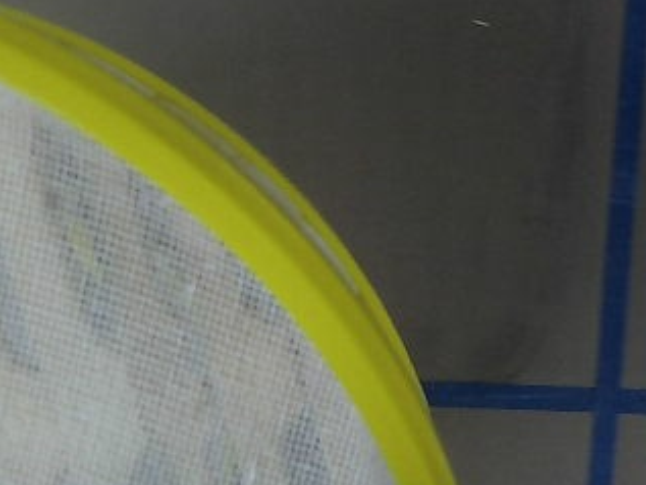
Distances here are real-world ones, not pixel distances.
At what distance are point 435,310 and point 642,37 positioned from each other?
5.03 inches

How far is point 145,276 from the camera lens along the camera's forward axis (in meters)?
0.153

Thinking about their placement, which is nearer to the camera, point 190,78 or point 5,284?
point 5,284

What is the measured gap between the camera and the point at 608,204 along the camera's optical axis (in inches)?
13.80

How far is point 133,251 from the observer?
0.499 ft

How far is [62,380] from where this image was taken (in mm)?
161

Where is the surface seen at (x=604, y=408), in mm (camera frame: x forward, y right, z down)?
(354, 109, 64)

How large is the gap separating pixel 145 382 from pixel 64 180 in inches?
1.40

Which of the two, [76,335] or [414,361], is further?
[414,361]

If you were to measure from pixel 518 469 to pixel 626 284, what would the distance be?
8.3 cm

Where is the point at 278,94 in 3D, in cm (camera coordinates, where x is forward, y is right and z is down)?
(35.4, -1.6, -5.4)

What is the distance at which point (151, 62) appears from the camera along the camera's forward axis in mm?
356

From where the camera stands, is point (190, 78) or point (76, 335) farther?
point (190, 78)

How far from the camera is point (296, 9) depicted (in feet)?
1.157

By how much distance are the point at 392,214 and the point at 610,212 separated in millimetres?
83

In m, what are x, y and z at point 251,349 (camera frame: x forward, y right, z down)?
(0.154, -0.012, 0.017)

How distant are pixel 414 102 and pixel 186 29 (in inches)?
3.45

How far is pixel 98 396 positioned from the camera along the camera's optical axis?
0.526 ft

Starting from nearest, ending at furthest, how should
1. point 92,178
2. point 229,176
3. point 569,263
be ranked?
point 229,176
point 92,178
point 569,263

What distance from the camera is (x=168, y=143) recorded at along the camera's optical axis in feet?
0.401

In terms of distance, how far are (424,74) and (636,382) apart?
14.3cm

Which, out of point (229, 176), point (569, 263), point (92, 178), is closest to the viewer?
point (229, 176)

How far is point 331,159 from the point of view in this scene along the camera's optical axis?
1.163ft
